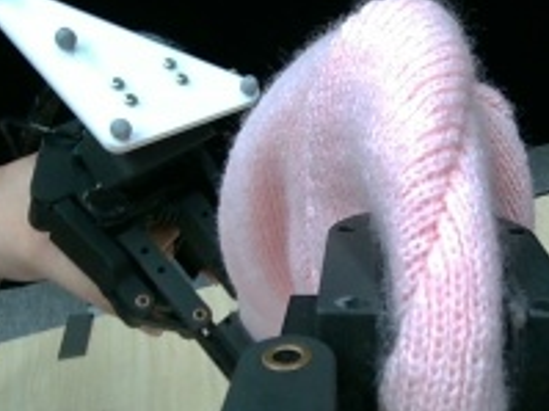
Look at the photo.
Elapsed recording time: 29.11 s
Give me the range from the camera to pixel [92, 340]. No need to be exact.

About 53 cm.

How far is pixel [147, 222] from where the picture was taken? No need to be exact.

About 26 cm.

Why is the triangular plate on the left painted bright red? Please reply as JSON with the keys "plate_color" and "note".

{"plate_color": "white", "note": "The triangular plate is not red; it is white with grey round markers near its corners."}

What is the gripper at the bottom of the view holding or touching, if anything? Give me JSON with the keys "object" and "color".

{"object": "soft knitted item", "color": "pink"}

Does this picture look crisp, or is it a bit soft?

The picture is a bit soft and low in resolution, with fine details looking blurry.

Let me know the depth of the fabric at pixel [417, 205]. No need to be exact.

About 8 cm.

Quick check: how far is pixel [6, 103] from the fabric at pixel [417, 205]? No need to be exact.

About 116 cm.

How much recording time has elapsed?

The elapsed recording time is 29.11 s.

